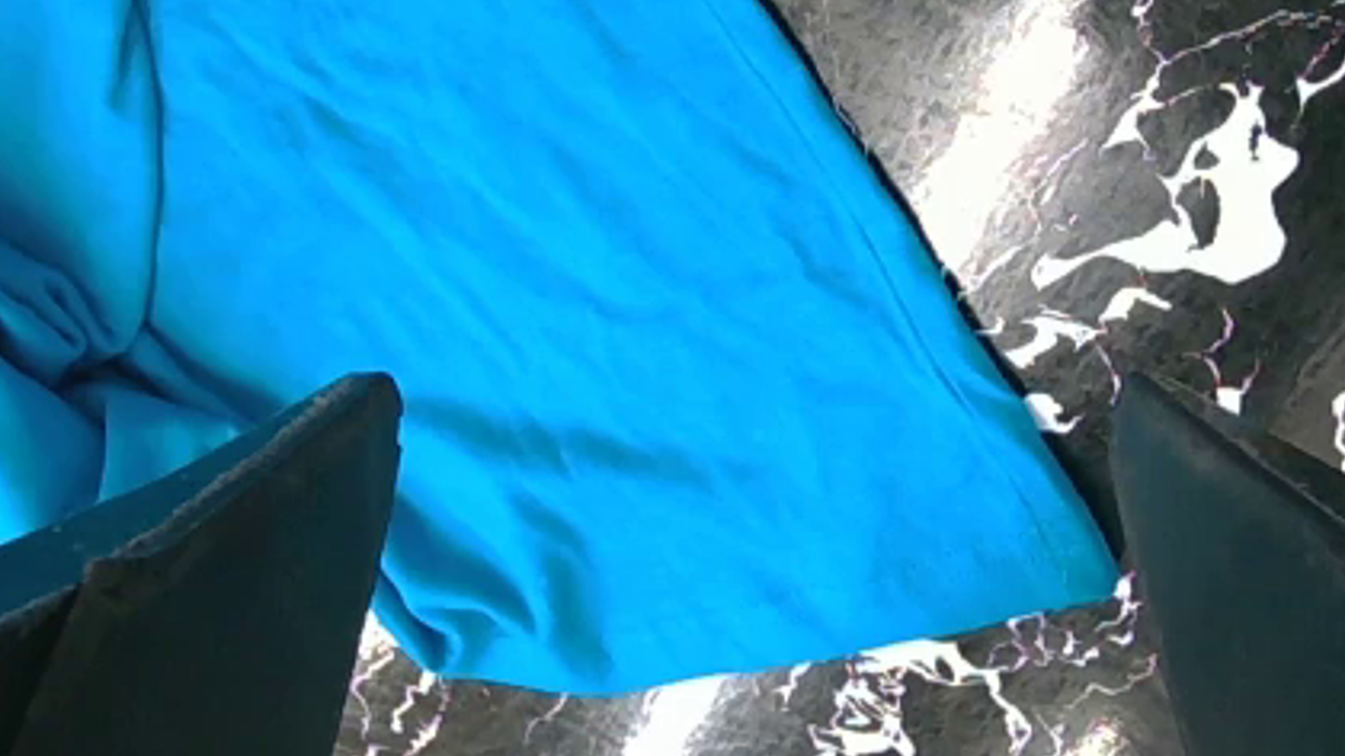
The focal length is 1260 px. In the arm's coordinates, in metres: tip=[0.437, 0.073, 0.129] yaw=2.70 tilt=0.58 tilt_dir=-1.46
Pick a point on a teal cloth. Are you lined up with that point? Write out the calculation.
Teal cloth: at (309, 40)
Spot straight below the gripper: (951, 121)
Offset right in the image ≈ -0.156 m
Offset up in the image ≈ 0.006 m
Image right, in the arm's axes = (cos(yaw), sin(yaw)) = (cos(2.70), sin(2.70)) = (-0.904, 0.427)
Image up, in the arm's axes = (-sin(yaw), cos(yaw)) = (-0.427, -0.904)
Move = offset right × image right + offset up × image up = -0.156 × (-0.904, 0.427) + 0.006 × (-0.427, -0.904) = (0.138, -0.072) m
New position = tip + move = (0.437, 0.073) + (0.138, -0.072) = (0.575, 0.001) m
Distance to move = √(0.138² + (-0.072)²) = 0.156 m
Lined up (within 0.02 m)? 0.156 ≥ 0.02, so no
